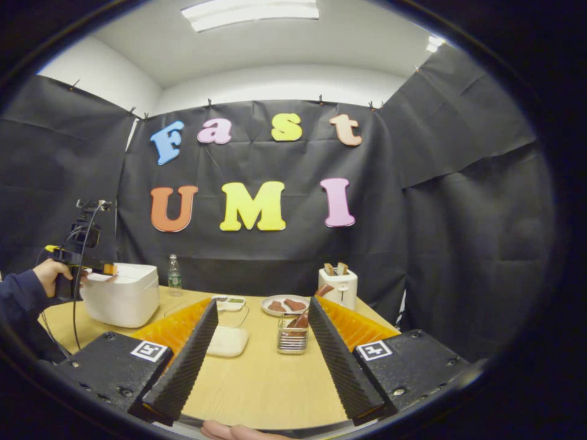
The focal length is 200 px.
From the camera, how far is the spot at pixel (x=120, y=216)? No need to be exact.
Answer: It's 81 cm away.
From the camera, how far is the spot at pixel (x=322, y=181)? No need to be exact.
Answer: It's 107 cm away.
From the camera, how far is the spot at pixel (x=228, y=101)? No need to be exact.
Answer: It's 118 cm away.
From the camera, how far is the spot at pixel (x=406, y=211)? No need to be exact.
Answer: It's 104 cm away.
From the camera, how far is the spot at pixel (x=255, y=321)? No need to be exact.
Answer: It's 58 cm away.
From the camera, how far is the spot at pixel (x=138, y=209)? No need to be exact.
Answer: It's 87 cm away.
